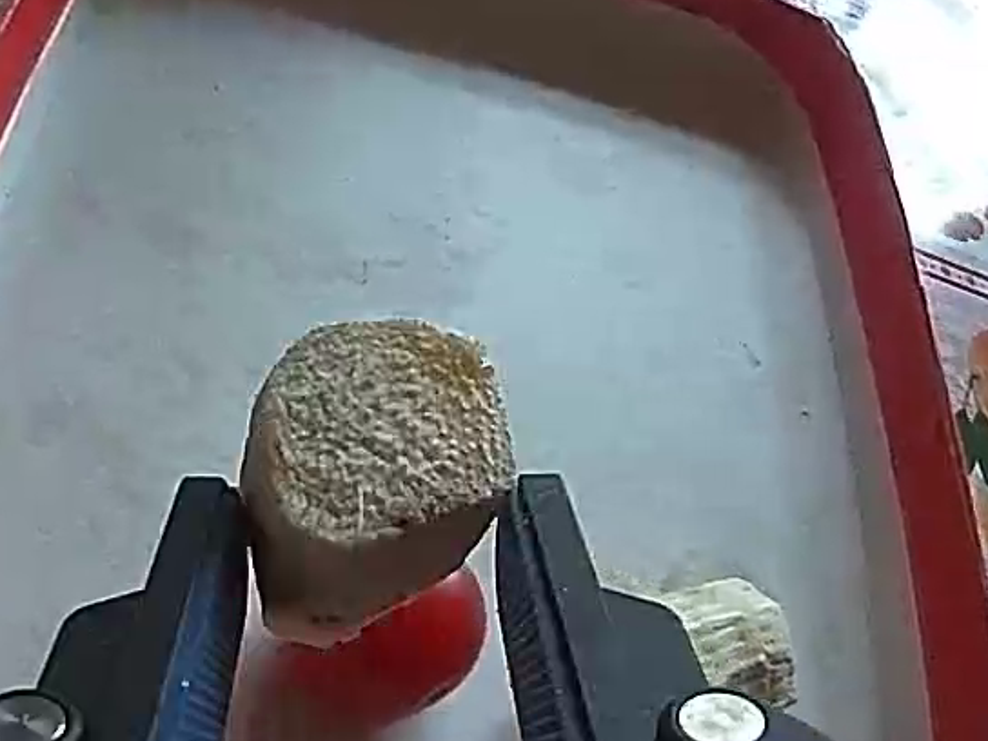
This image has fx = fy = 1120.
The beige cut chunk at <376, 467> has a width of 0.027 meters.
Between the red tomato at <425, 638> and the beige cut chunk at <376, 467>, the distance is 0.065 meters.
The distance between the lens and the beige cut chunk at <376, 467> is 0.108 meters.
